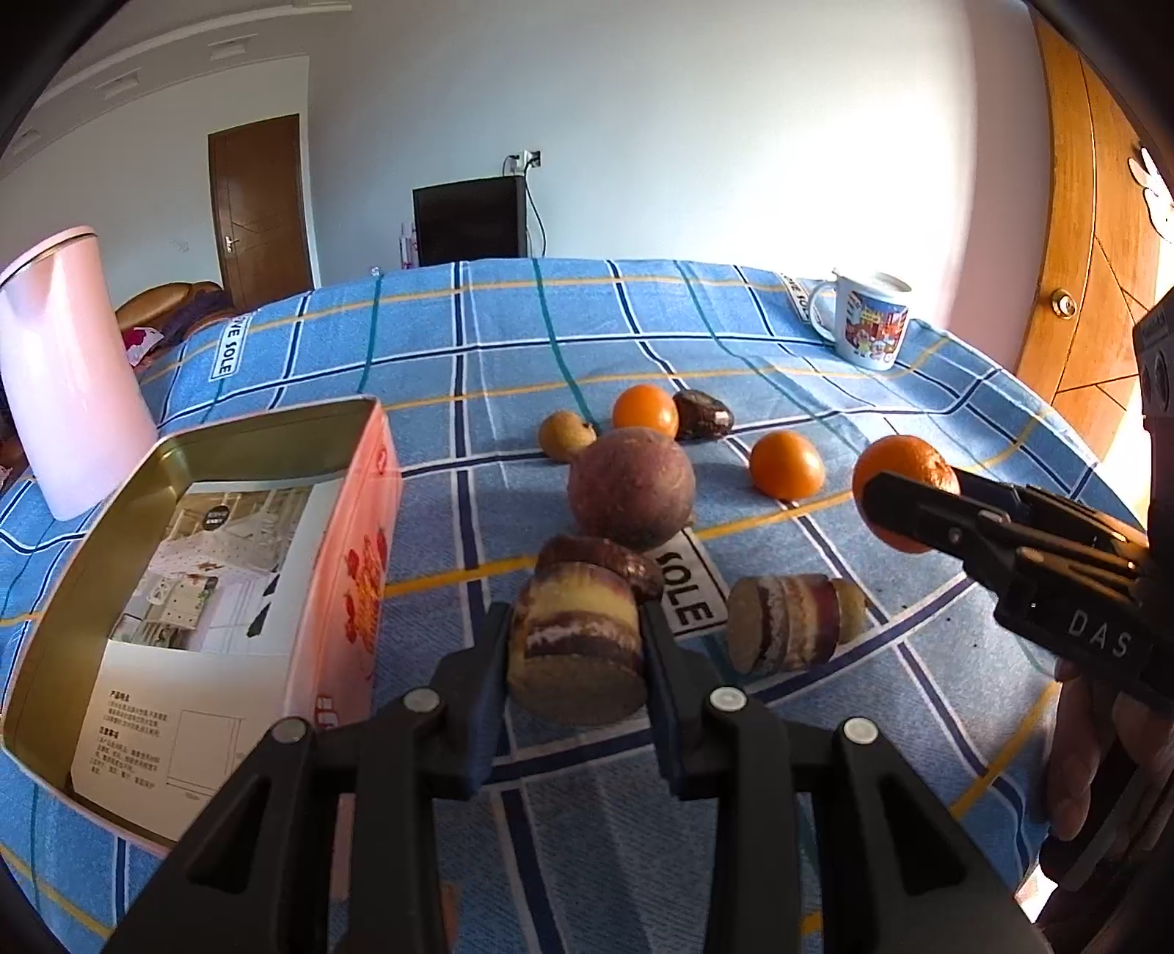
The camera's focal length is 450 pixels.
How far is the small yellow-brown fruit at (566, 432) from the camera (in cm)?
22.9
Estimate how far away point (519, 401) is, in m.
0.28
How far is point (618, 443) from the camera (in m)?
0.16
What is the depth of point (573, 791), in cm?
10.6
